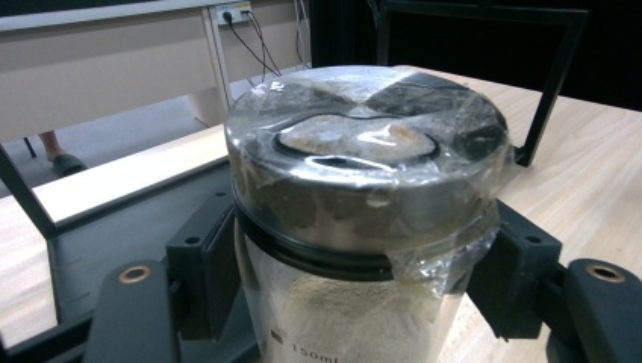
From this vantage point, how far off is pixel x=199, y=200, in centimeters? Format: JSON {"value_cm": 30.1}
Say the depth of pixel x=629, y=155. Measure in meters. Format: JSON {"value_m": 0.341}
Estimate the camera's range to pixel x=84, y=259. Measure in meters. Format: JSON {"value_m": 0.247}
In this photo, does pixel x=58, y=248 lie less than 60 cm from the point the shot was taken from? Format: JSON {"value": true}
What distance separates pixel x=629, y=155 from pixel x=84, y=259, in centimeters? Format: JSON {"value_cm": 51.7}
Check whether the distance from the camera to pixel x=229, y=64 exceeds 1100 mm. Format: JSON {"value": true}
